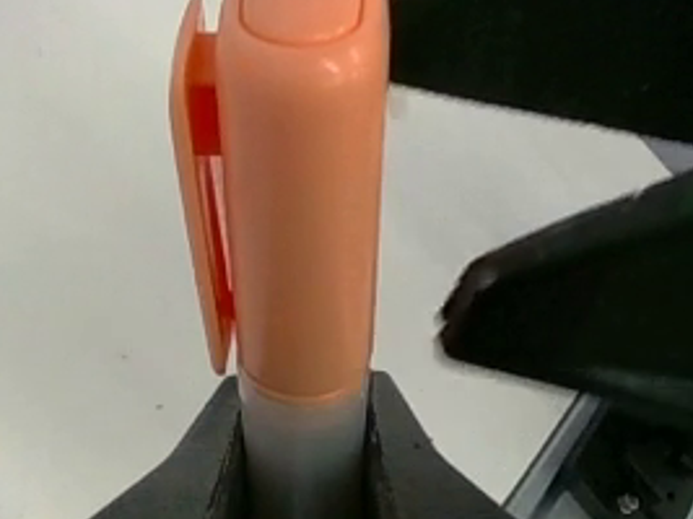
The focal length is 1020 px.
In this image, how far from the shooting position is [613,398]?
0.104m

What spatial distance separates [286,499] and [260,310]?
0.101 feet

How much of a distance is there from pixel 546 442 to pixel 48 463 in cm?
26.8

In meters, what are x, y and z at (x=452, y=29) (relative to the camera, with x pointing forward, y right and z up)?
(0.143, 0.015, 0.032)

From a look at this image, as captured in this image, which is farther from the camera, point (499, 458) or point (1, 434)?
point (499, 458)

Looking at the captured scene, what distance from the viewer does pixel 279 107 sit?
0.078m

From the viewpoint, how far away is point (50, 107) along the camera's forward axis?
444mm

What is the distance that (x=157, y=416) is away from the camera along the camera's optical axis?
393mm

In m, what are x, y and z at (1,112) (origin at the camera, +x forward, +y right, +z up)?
(0.426, -0.146, 0.062)

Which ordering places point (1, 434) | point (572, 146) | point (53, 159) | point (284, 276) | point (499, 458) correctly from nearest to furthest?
point (284, 276), point (1, 434), point (53, 159), point (499, 458), point (572, 146)

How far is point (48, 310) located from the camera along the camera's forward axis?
390 mm

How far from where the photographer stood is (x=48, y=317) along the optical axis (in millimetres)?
388

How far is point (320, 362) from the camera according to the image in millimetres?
99

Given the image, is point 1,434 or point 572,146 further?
point 572,146

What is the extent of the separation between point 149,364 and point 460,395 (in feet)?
0.552

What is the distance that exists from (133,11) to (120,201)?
4.78 inches

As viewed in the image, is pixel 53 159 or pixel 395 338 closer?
pixel 53 159

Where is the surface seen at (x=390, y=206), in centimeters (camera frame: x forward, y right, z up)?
(54.7, 2.3, 2.8)

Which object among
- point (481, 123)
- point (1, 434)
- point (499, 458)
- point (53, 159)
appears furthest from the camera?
point (481, 123)

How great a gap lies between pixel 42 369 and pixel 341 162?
317mm

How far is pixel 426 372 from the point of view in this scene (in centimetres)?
49.7

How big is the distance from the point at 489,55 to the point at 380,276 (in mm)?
368

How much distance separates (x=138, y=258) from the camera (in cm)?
42.9
